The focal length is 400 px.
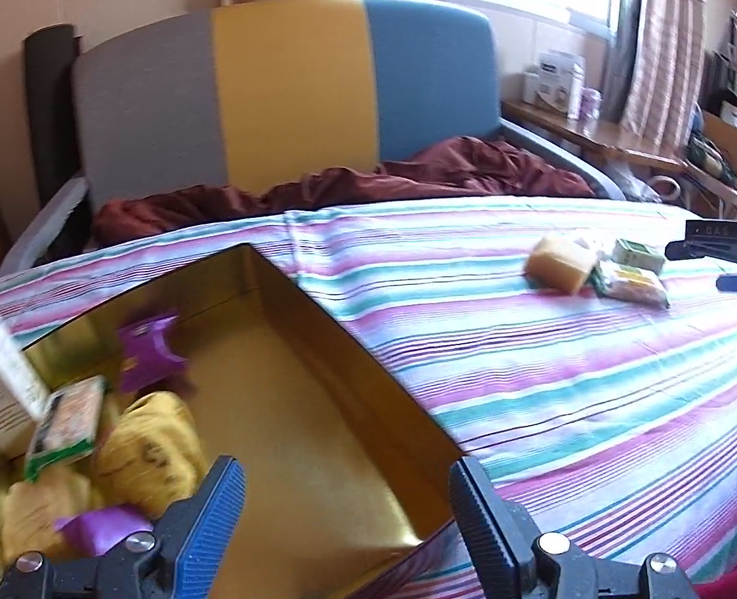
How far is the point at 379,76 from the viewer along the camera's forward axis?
2.987 ft

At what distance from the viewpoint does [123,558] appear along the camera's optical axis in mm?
57

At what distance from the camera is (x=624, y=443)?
239 millimetres

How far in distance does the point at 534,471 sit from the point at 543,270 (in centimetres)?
23.3

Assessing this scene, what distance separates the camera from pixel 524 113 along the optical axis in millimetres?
1179

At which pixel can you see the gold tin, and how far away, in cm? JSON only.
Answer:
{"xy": [329, 422], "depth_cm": 25.7}

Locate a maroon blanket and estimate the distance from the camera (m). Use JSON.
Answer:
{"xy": [355, 185], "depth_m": 0.527}

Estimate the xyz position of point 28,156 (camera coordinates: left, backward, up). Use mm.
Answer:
(1070, -899, 516)

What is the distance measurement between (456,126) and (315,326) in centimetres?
93.1

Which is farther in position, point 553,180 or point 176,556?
point 553,180

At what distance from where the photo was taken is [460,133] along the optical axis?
1.028 meters

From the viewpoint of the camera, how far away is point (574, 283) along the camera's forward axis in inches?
14.93

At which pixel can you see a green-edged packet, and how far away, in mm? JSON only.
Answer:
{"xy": [70, 425], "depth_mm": 195}

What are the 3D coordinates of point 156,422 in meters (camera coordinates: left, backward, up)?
(0.118, -0.195, -0.066)

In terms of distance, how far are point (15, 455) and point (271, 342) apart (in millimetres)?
242

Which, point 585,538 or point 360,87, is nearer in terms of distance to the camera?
point 585,538

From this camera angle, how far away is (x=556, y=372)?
0.296 metres

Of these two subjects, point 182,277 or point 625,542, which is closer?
point 625,542

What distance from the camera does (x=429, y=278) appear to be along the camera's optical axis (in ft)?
1.280

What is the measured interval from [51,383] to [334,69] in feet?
2.958
